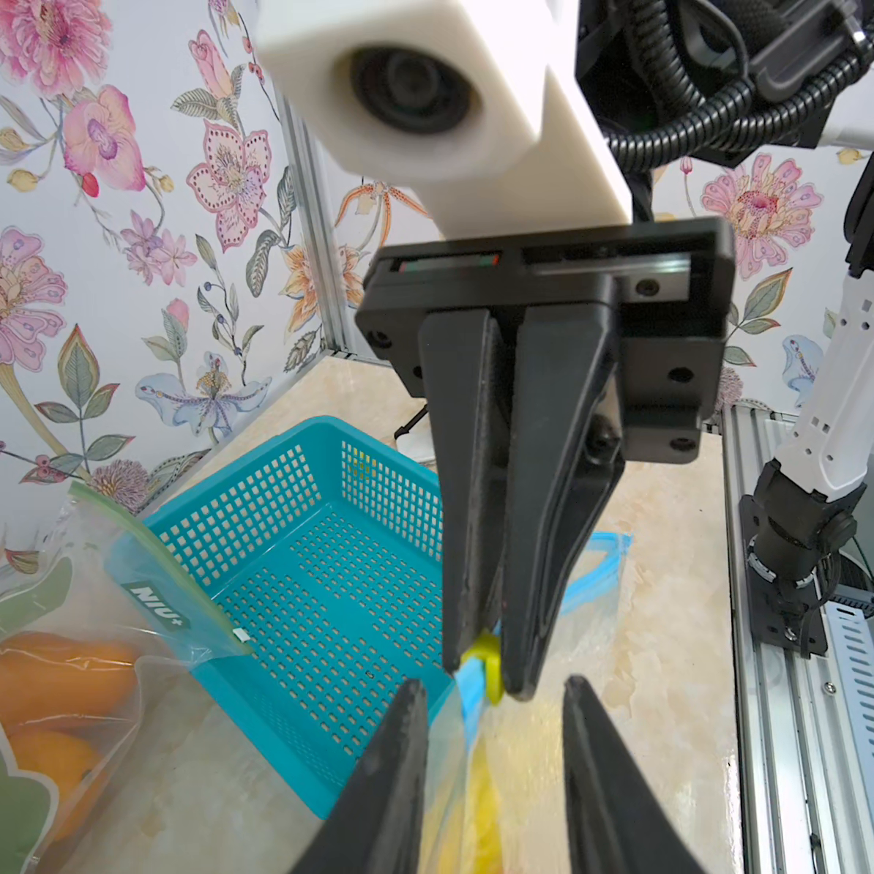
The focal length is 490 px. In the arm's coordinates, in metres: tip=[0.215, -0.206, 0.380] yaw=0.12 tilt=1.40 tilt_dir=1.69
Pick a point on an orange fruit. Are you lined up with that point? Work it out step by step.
Orange fruit: pixel (57, 755)
Spot straight below the gripper: (497, 706)
Gap right in the image ~ -0.301 m
Gap up in the image ~ 0.098 m, ignoring height (the point only appears below the landing spot because of the viewpoint)
Image right, in the arm's axes = (cos(yaw), sin(yaw)) = (cos(0.12), sin(0.12)) = (0.993, 0.120)
Image up, in the arm's axes = (-sin(yaw), cos(yaw)) = (-0.120, 0.993)
Move = gap right * image right + gap up * image up = -0.301 * (0.993, 0.120) + 0.098 * (-0.120, 0.993) = (-0.311, 0.061) m
Goal = tip + move = (0.215, -0.206) + (-0.311, 0.061) = (-0.096, -0.145) m
Length of the move = sqrt((-0.311)**2 + 0.061**2) = 0.317 m
Lined up (within 0.02 m)? 0.317 >= 0.02, so no
